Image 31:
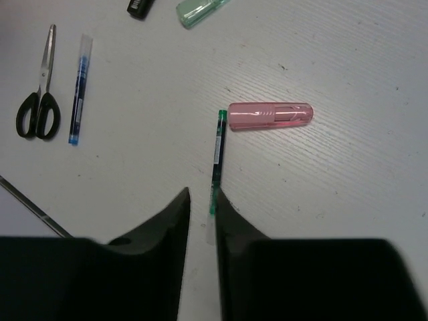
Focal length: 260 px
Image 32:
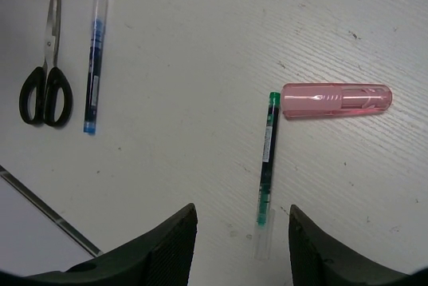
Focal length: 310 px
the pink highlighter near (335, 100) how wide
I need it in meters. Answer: ~0.026 metres
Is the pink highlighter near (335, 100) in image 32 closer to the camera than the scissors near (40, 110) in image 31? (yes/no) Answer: yes
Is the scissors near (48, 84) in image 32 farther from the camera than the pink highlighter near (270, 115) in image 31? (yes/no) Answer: yes
